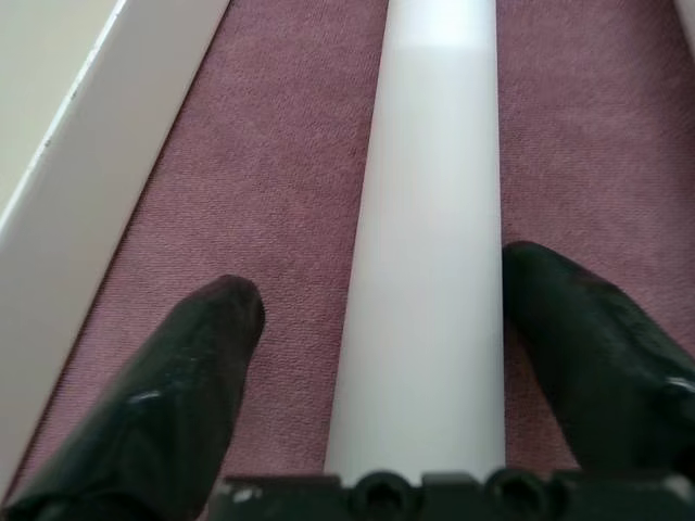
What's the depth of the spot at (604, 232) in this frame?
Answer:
I'd say 0.110 m.
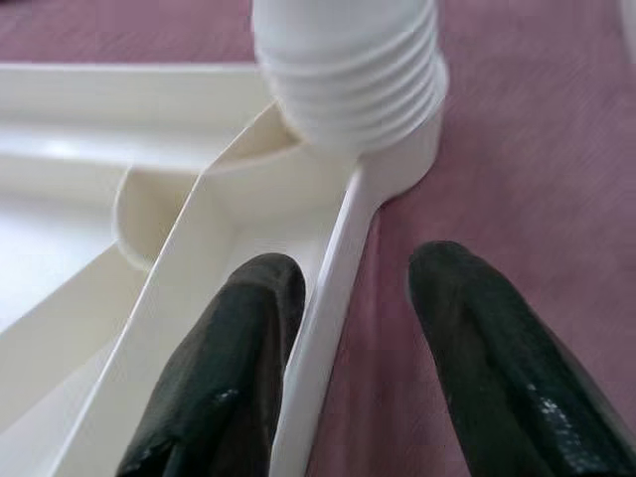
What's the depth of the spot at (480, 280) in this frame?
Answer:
I'd say 0.073 m.
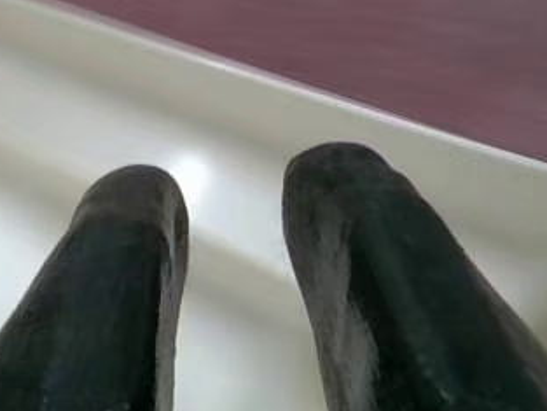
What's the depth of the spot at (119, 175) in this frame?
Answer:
I'd say 0.088 m.
